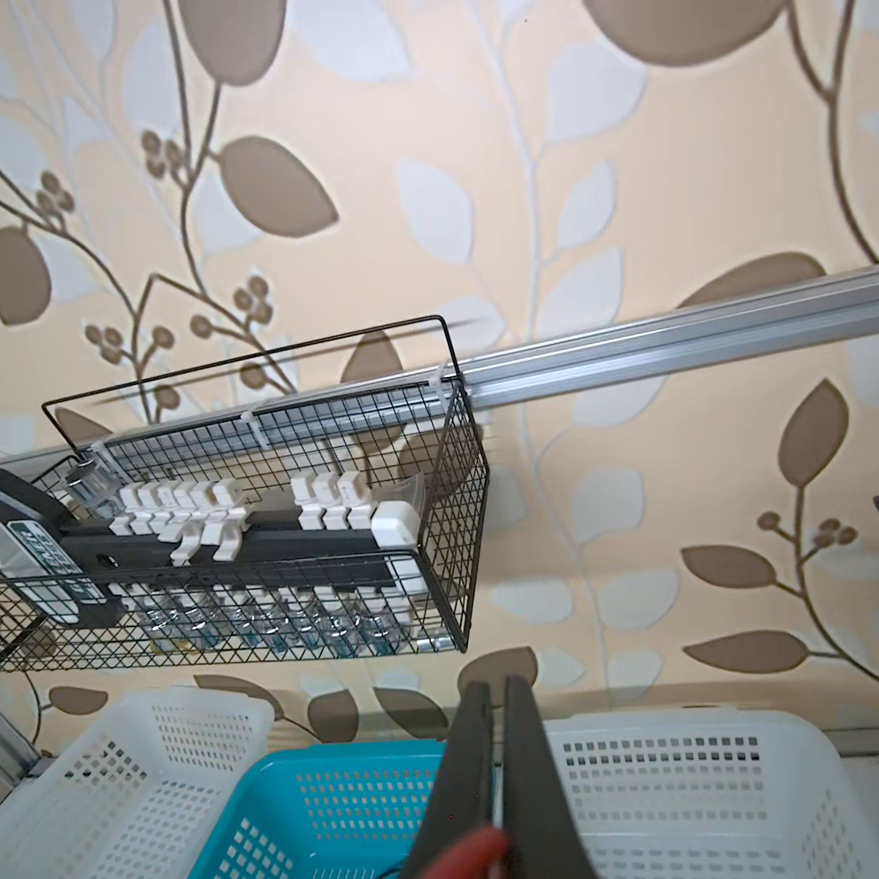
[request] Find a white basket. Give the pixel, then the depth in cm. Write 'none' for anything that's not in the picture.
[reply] (688, 723), 42 cm
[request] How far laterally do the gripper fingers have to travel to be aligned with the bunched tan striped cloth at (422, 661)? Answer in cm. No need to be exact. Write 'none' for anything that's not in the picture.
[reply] none
